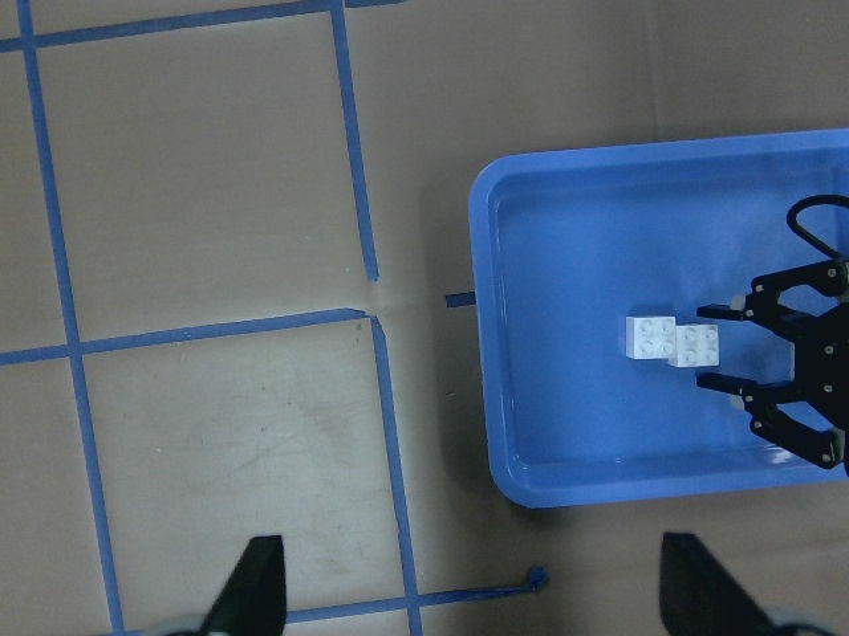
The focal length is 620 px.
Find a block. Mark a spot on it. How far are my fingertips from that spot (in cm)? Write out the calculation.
Where the fingertips would meet: pixel (475, 540), depth ≈ 16.0 cm
Block: pixel (650, 334), depth ≈ 47.1 cm
Ahead = object depth - fingertip depth = 47.1 - 16.0 = 31.1 cm
Right of the fingertips ≈ 15.8 cm
Down from the fingertips ≈ -4.7 cm
Distance = √(ahead² + right² + down²) = √(31.1² + 15.8² + (-4.7)²) = 35.2 cm
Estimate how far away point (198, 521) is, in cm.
49.4
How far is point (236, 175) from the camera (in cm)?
48.1
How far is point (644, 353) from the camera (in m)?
0.472
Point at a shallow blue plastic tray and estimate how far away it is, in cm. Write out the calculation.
Location: (593, 237)
Opposite edges: (656, 143), (684, 493)
Apparent size = √((684 - 656)² + (493 - 143)²) = 351 px
Real size ≈ 26.4 cm
Depth = focal length · real size / apparent size = 620 · 26.4 / 351 = 46.6 cm
